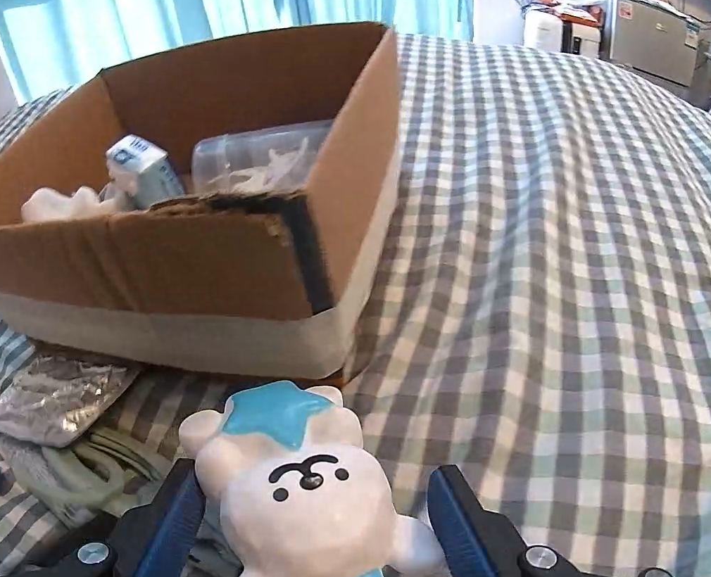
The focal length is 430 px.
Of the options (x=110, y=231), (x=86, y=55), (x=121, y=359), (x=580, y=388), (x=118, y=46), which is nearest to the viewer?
(x=110, y=231)

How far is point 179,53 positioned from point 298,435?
0.885 ft

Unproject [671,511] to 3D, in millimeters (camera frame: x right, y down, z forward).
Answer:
(117, 73, 111)

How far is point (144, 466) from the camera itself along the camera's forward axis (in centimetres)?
15.7

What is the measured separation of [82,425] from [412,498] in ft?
0.478

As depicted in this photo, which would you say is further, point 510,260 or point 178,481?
point 510,260

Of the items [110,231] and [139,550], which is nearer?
[139,550]

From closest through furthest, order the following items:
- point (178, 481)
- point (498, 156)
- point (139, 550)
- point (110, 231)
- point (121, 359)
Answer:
point (139, 550) → point (178, 481) → point (110, 231) → point (121, 359) → point (498, 156)

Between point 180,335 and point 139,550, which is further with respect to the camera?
point 180,335

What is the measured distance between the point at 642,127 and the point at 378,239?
0.981ft

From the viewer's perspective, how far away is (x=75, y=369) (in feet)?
0.635

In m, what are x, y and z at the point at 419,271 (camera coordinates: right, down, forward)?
(0.034, -0.010, 0.231)

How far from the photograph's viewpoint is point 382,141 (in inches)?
7.45

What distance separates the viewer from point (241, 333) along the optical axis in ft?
0.507

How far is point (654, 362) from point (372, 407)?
13.0 centimetres

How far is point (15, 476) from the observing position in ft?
0.514

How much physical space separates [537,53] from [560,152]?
24.4 cm

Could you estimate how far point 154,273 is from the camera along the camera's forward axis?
0.133 metres

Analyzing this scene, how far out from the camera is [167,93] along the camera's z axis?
27.3 cm

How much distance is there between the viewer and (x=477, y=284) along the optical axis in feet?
0.705

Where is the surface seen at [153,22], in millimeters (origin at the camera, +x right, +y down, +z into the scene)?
(-583, -852, 1056)

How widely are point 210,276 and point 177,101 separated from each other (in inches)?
8.47

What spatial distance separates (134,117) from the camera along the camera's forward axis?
0.949 ft
